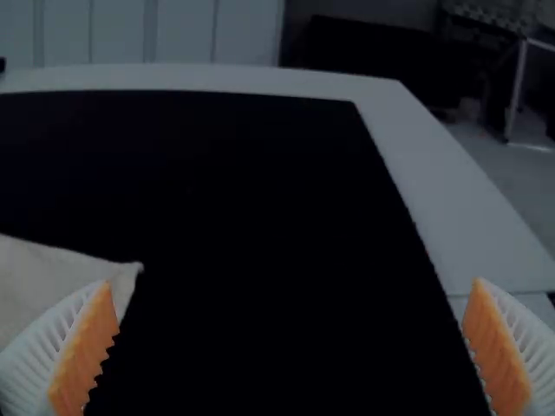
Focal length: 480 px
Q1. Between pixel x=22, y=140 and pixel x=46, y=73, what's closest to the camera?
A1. Pixel x=22, y=140.

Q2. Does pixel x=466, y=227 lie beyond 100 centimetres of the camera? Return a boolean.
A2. False

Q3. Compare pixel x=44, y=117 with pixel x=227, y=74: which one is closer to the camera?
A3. Pixel x=44, y=117.

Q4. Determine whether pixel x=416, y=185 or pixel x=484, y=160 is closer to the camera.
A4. Pixel x=416, y=185.

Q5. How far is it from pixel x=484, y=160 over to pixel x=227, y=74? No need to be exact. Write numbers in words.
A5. Two hundred seventeen centimetres.

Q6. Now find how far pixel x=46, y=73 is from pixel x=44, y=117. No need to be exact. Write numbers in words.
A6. Thirty-eight centimetres.

